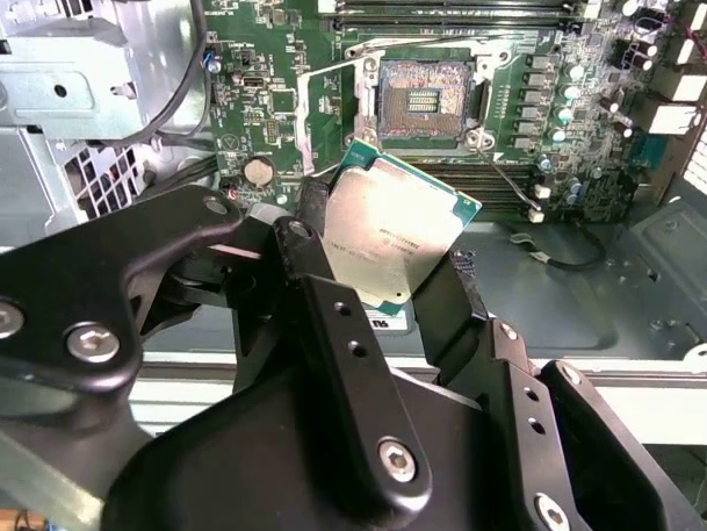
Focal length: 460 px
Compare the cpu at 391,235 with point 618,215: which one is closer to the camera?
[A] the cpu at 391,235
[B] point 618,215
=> A
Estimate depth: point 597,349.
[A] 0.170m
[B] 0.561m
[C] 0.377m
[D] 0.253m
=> D
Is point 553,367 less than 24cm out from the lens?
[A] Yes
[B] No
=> A
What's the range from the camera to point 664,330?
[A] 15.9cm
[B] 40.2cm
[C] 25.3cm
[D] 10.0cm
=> C
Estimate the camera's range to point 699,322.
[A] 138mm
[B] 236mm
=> B
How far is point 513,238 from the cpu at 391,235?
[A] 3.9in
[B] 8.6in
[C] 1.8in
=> B
